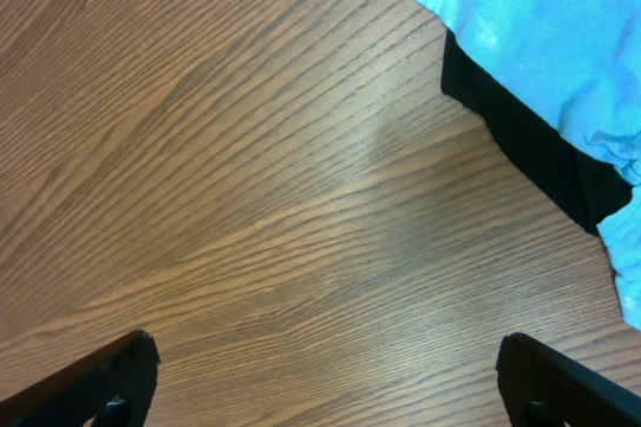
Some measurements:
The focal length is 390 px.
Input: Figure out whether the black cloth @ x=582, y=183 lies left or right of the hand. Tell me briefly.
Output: Confirmed: right.
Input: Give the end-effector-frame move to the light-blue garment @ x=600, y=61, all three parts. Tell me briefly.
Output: Looks like 5.6in right, 2.4in up and 5.6in forward.
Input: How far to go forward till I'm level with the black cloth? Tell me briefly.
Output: Approx. 5.5in.
